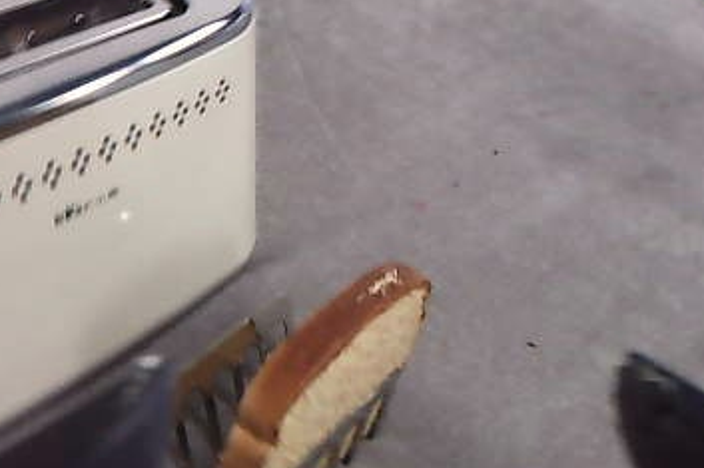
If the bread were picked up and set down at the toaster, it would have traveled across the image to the left.
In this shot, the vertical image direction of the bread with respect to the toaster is down.
